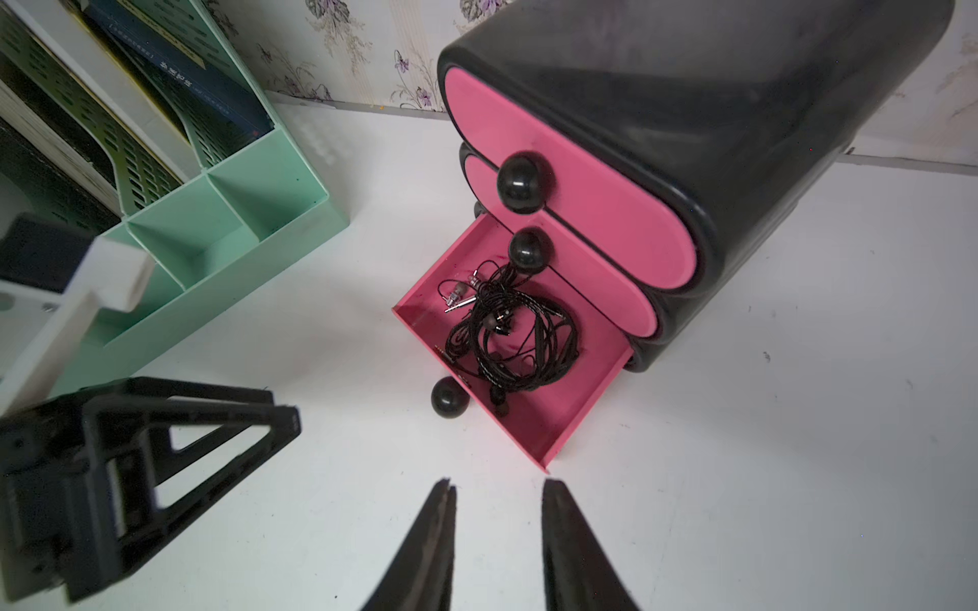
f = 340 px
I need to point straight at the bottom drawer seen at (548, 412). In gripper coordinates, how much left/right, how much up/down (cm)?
Right: 4.4cm, down: 10.8cm.
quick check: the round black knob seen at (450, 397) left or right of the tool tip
Left.
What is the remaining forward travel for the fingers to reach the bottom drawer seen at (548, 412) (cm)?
Approximately 14.8cm.
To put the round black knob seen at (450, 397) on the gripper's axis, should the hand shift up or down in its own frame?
Down.
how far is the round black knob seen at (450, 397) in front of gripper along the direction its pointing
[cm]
Approximately 14.3cm.
